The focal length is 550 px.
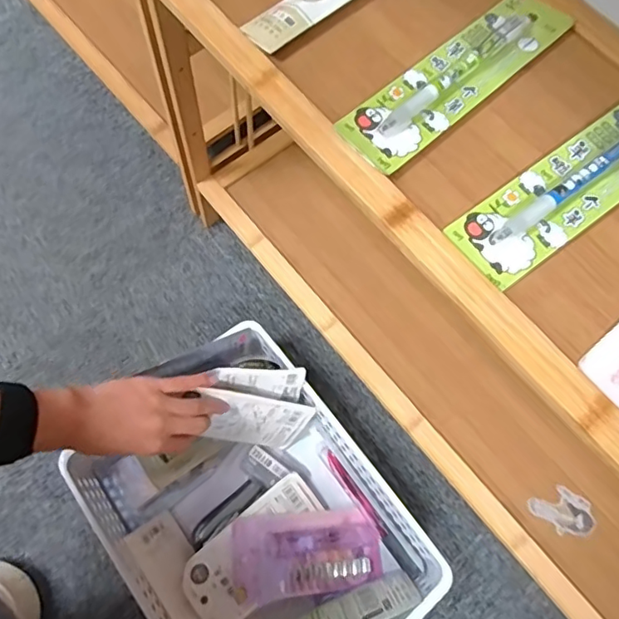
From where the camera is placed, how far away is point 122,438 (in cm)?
48.7

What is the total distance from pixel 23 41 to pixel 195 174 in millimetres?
438

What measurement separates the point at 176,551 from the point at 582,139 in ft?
1.758

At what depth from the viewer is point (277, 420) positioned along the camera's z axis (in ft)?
1.994

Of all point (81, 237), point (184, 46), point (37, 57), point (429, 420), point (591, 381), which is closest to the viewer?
point (591, 381)

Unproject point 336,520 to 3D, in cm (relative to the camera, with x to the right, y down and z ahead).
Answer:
(2.9, 23.0, 61.2)

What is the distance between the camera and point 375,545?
617 millimetres

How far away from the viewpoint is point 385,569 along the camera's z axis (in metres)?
0.618

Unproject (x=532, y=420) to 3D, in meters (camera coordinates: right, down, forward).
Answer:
(0.224, 0.111, 0.567)

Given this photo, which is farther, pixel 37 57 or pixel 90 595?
pixel 37 57

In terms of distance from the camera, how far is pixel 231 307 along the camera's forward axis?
0.699 m

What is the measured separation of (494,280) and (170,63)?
327mm

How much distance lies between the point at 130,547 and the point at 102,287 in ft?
1.023

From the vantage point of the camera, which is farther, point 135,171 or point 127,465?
point 135,171

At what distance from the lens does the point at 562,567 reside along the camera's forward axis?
531 millimetres

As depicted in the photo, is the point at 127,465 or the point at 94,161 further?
the point at 94,161

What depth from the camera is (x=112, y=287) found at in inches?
27.44

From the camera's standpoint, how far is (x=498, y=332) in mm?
306

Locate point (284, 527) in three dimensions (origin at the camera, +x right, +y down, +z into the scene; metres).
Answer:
(-0.027, 0.232, 0.596)

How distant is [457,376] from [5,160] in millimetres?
663

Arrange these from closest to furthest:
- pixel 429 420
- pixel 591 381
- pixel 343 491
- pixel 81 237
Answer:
1. pixel 591 381
2. pixel 429 420
3. pixel 343 491
4. pixel 81 237

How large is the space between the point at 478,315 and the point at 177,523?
17.55 inches

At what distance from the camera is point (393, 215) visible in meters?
0.321
